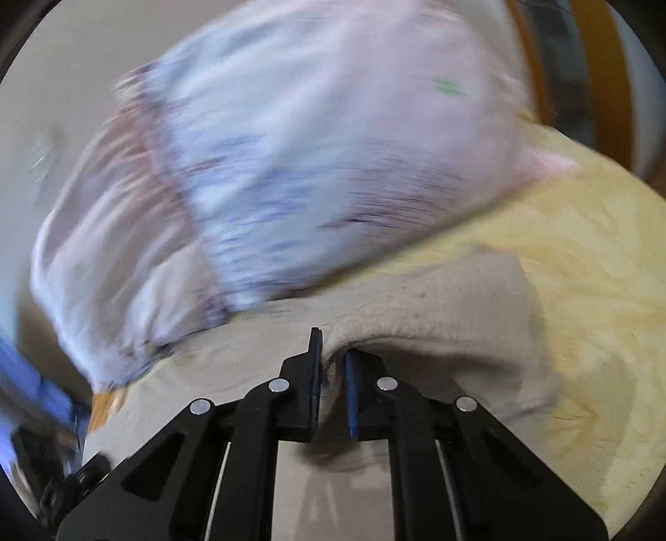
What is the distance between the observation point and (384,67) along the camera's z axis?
6.88 inches

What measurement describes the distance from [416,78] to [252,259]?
24.4cm

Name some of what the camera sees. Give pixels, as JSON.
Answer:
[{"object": "yellow patterned bedspread", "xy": [583, 291]}, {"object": "sleeve", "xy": [437, 316]}]

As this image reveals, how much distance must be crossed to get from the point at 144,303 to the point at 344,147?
13.07 inches

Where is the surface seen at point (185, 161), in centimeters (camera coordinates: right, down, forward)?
(-17.1, -12.7, 24.3)

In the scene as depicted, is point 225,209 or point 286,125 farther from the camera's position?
point 225,209

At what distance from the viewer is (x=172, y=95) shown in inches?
8.74

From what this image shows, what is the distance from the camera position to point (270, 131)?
20.6 cm

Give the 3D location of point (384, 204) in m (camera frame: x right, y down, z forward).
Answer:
(0.047, -0.060, 0.226)

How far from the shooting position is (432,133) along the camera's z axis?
0.632 ft

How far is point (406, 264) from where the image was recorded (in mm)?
235

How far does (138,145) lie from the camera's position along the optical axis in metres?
0.236

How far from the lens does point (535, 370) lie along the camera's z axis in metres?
0.114

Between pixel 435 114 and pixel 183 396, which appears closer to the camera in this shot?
pixel 435 114

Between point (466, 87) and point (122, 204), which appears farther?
point (122, 204)

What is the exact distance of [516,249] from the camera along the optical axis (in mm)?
183

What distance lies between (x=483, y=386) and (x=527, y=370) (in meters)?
0.032

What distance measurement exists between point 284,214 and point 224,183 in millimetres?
74
